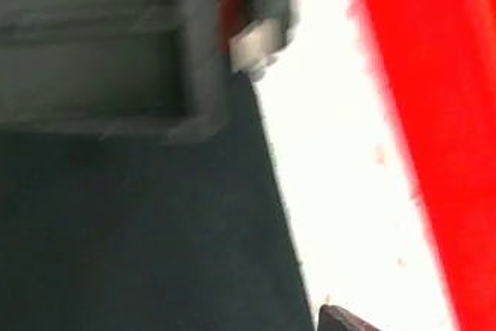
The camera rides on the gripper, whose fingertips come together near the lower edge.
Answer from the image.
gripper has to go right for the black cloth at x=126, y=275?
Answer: No
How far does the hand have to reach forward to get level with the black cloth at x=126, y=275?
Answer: 6.5 cm
